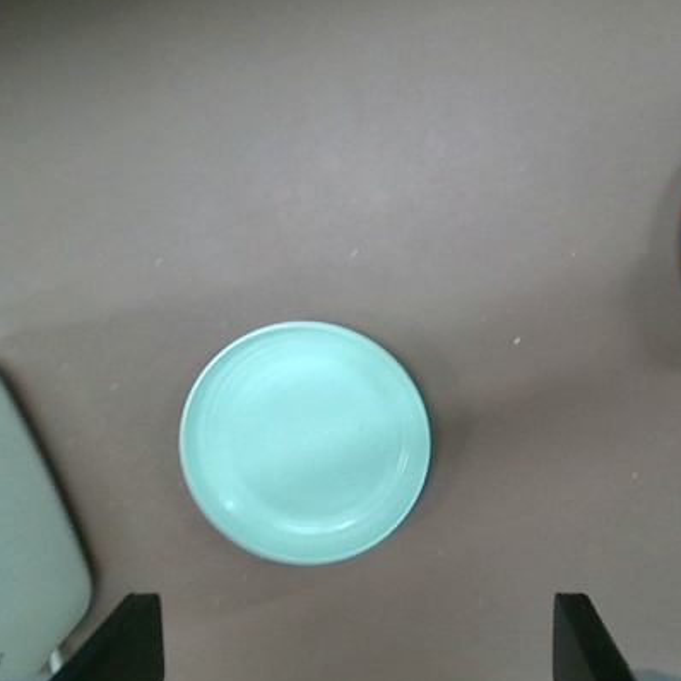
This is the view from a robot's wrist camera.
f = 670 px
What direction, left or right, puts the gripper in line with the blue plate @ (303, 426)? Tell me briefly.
Left for the blue plate @ (303, 426).
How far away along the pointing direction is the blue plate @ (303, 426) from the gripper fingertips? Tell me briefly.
About 37.8cm along the axis.
